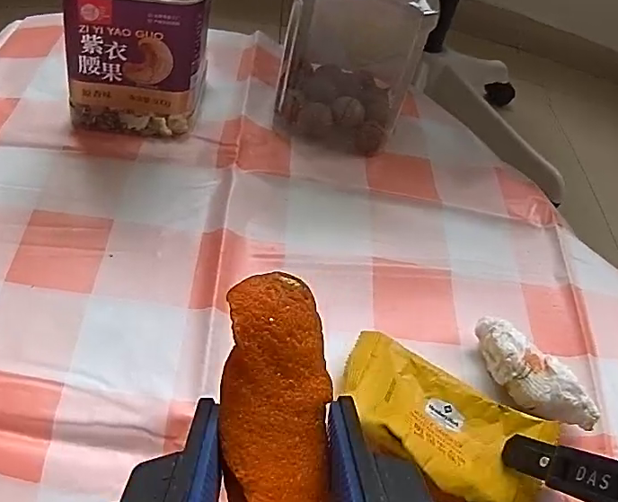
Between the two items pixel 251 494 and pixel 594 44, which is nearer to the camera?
pixel 251 494

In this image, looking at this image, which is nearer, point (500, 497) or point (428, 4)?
point (500, 497)

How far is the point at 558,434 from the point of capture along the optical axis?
0.297 meters

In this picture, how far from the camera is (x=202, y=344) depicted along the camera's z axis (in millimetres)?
290

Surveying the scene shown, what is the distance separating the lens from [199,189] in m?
0.360

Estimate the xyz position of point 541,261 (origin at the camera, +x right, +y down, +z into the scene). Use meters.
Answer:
(0.171, 0.006, 0.384)

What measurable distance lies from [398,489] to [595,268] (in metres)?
0.373

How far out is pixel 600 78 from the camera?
129.5cm

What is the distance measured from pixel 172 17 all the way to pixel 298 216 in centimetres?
15.1

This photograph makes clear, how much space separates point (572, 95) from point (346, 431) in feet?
4.279

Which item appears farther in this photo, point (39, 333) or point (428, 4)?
point (428, 4)

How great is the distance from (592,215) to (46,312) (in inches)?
35.23

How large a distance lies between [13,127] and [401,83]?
0.955ft

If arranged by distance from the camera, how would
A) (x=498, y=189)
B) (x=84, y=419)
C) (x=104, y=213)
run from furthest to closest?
(x=498, y=189) > (x=104, y=213) > (x=84, y=419)

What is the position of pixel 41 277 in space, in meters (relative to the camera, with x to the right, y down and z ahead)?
(-0.154, 0.014, 0.294)

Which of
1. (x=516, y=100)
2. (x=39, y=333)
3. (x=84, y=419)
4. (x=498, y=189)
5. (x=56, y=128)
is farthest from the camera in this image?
(x=516, y=100)

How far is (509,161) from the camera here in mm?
792

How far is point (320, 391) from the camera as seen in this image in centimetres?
11.6

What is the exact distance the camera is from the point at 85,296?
0.293 meters

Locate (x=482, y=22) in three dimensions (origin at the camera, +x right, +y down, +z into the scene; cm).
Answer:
(42.8, -55.8, 122.8)

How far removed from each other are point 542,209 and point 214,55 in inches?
12.10

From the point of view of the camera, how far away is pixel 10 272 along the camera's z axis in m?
0.292

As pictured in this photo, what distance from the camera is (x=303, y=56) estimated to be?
365 millimetres
